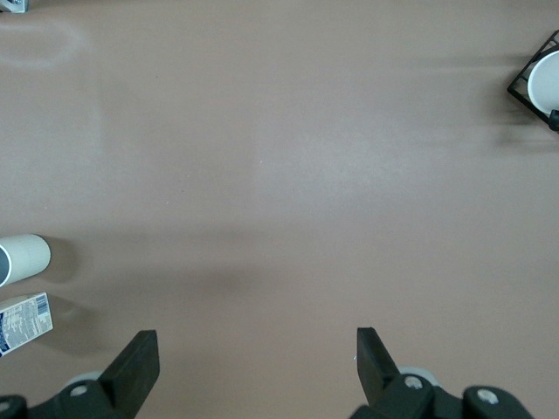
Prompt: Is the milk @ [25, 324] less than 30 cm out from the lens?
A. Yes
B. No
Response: B. No

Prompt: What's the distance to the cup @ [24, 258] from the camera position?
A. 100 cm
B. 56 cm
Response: B. 56 cm

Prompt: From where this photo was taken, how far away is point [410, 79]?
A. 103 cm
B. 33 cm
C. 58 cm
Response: C. 58 cm

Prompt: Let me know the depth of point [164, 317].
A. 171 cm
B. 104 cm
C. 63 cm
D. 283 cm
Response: C. 63 cm

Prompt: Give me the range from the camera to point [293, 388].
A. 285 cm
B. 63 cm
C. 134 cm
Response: B. 63 cm

